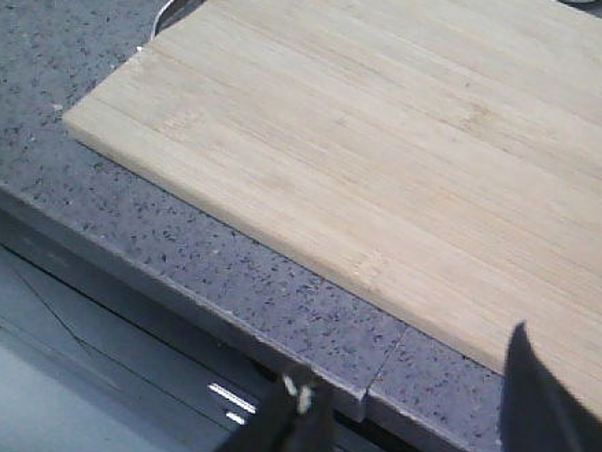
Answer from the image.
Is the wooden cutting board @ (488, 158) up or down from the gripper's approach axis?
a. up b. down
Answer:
b. down
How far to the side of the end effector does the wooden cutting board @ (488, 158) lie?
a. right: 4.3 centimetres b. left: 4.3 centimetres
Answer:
a. right: 4.3 centimetres
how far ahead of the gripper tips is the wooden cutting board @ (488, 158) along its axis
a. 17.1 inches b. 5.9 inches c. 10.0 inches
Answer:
c. 10.0 inches
